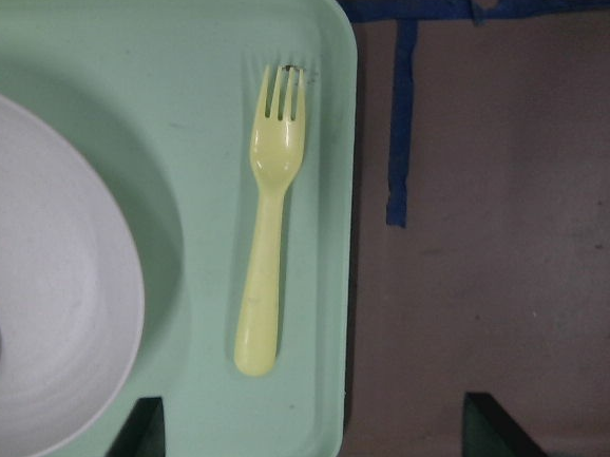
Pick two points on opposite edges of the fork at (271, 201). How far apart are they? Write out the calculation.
Actual size ≈ 15.9 cm
Endpoints: (256, 374), (284, 66)
Size in the image = √((284 − 256)² + (374 − 66)²) = 309 px
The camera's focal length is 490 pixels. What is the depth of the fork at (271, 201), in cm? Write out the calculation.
Depth = focal length × actual size / size in the image = 490 × 15.9 / 309 = 25.2 cm
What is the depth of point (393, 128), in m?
0.238
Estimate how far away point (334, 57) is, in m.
0.226
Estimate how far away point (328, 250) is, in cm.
25.1
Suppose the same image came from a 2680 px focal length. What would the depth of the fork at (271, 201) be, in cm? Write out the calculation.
Depth = focal length × actual size / size in the image = 2680 × 15.9 / 309 = 137.9 cm
